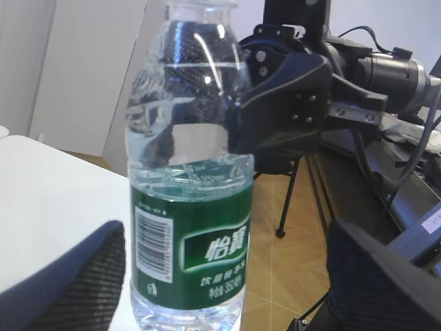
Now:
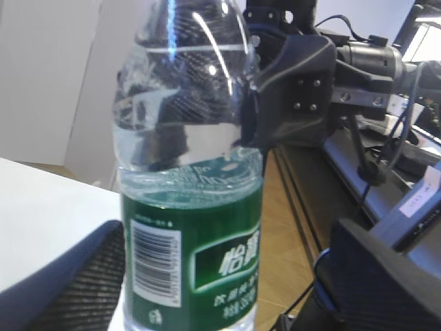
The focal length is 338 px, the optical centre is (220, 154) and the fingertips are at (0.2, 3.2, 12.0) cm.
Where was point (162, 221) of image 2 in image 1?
[159, 210]
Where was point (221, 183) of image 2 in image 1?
[212, 181]
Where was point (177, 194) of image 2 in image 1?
[173, 188]
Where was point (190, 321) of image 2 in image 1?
[178, 297]
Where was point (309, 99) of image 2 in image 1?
[305, 112]
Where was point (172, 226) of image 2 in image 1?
[166, 214]
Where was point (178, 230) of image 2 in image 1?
[171, 218]
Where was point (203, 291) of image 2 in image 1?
[191, 272]
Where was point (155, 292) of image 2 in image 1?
[152, 268]
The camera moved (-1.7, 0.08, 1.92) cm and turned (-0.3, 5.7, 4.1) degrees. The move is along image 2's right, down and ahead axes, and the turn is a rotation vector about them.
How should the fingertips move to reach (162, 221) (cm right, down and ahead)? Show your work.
Same point in image 1: (159, 210)
Lens distortion: small
With the camera's turn undone = (159, 210) rotated by (0.3, -5.7, -4.1) degrees = (128, 215)
Shift in x = 128 − 162 = -34 px
Pixels from centre = 128 − 220 = -92 px
Depth = (focal length × move right − pixels from centre × move ahead) / shift = (338 × (-1.7) − (-92) × 1.92) / (-34) = (-574.6 − (-176.64)) / (-34) = -397.96 / (-34) = 11.7 cm
Right of the camera = (x − centre x) × depth / focal length = (162 − 220) × 11.7 / 338 = -2.0 cm
Down from the camera = (y − centre y) × depth / focal length = (221 − 154) × 11.7 / 338 = 2.3 cm
From the fingertips = (right, down, depth) − fingertips = (-2.0, 2.3, 11.7) − (0.2, 3.2, 12.0) = (-2.2, -0.9, -0.3) cm
Between the fingers? maybe
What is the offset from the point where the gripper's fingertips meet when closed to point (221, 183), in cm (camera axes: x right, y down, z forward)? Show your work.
Same point in image 1: (212, 181)
Lens distortion: small
With the camera's turn undone = (212, 181) rotated by (0.3, -5.7, -4.1) degrees = (180, 181)
Shift in x = 180 − 221 = -41 px
Pixels from centre = 180 − 220 = -40 px
Depth = (focal length × move right − pixels from centre × move ahead) / shift = (338 × (-1.7) − (-40) × 1.92) / (-41) = (-574.6 − (-76.8)) / (-41) = -497.8 / (-41) = 12.1 cm
Right of the camera = (x − centre x) × depth / focal length = (221 − 220) × 12.1 / 338 = 0.0 cm
Down from the camera = (y − centre y) × depth / focal length = (183 − 154) × 12.1 / 338 = 1.0 cm
From the fingertips = (right, down, depth) − fingertips = (0.0, 1.0, 12.1) − (0.2, 3.2, 12.0) = (-0.2, -2.2, 0.1) cm
Between the fingers? no
